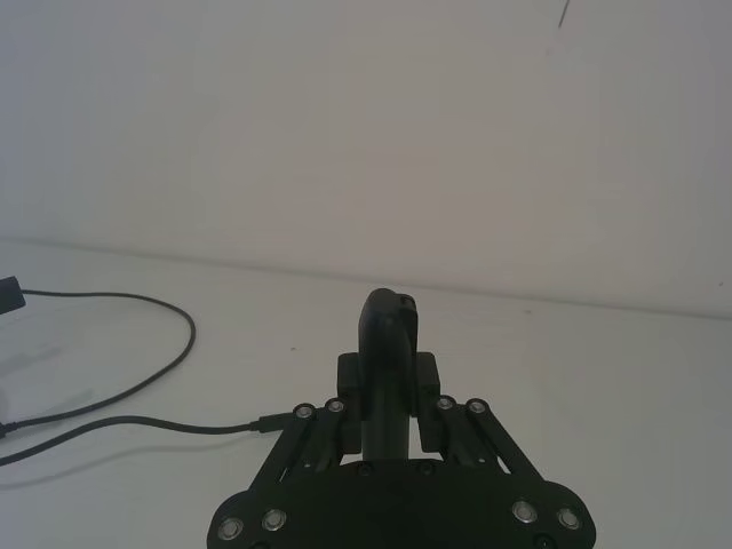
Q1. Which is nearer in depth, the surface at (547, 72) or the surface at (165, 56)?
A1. surface at (547, 72)

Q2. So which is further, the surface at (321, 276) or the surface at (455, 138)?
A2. surface at (321, 276)

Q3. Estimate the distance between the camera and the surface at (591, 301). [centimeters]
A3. 51.8

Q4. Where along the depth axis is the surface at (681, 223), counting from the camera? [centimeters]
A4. 47.6

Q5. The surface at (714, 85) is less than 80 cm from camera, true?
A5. Yep.

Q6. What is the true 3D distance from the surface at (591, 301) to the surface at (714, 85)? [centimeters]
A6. 23.9

